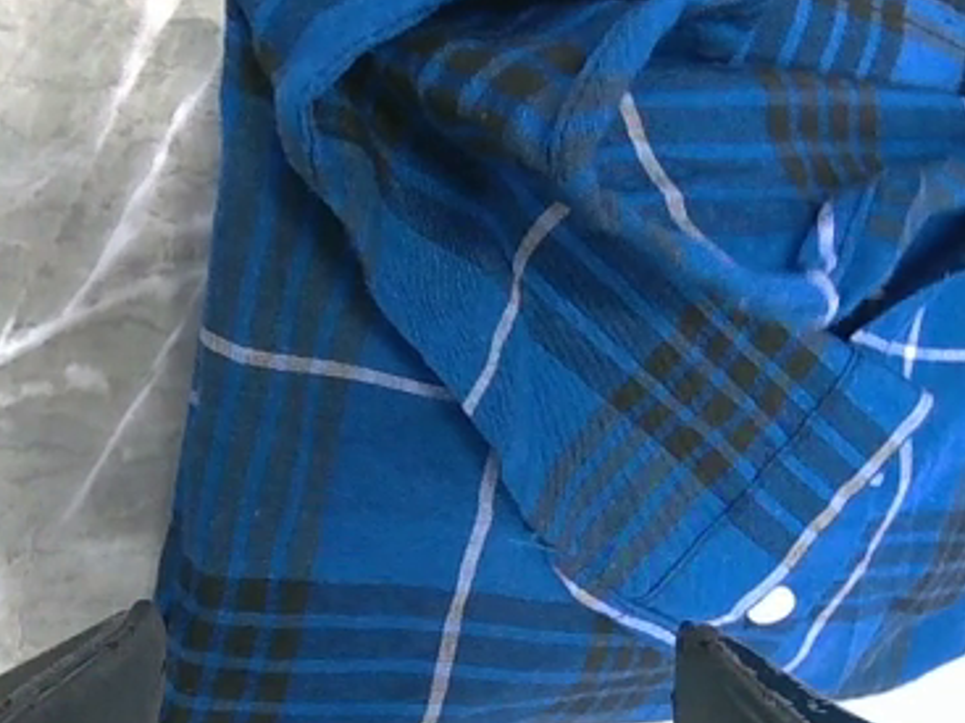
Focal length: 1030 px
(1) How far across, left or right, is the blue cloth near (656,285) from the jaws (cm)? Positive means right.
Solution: 4.7
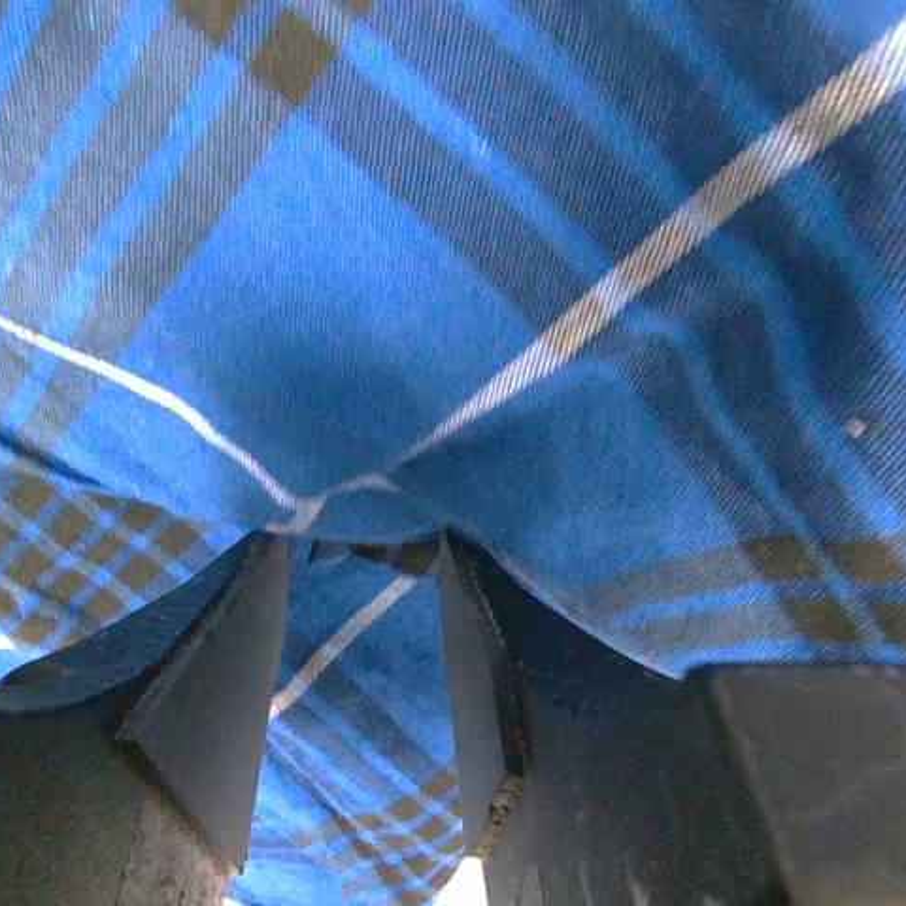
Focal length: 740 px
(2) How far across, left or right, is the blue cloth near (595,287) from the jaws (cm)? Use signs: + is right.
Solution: 3.3
